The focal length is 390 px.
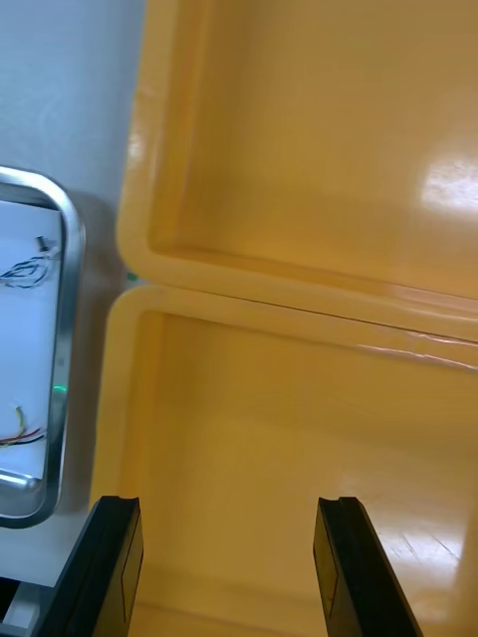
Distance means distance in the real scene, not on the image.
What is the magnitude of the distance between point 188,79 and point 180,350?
6.97 inches

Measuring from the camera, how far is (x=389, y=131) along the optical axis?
24.9cm

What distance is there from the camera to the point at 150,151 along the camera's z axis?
0.20 m

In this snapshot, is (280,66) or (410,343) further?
(280,66)

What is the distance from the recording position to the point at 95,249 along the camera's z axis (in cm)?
27.7

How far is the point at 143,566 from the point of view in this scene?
1.066 ft

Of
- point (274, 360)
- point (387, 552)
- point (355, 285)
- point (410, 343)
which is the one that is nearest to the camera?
point (410, 343)

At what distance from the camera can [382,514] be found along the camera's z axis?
302 millimetres

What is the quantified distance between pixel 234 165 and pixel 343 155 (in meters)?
0.07

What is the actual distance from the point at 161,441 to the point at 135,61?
0.27 m

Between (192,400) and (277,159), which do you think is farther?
(192,400)

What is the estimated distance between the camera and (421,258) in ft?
0.86

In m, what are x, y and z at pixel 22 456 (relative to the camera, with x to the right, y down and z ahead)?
(-0.166, 0.110, 0.310)

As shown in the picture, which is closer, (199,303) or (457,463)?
(199,303)

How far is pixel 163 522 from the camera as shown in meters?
0.32

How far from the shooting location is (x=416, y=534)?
30.5 cm

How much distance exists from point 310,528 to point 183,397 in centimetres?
14.5

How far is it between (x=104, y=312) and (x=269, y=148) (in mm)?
161

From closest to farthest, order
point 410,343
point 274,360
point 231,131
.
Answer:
point 410,343 < point 231,131 < point 274,360

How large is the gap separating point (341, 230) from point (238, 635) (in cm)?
34.0

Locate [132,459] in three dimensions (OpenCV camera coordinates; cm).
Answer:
(-6.9, 9.9, 27.5)

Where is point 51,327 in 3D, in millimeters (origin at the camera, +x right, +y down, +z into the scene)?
(-131, 7, 287)

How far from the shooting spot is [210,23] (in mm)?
243
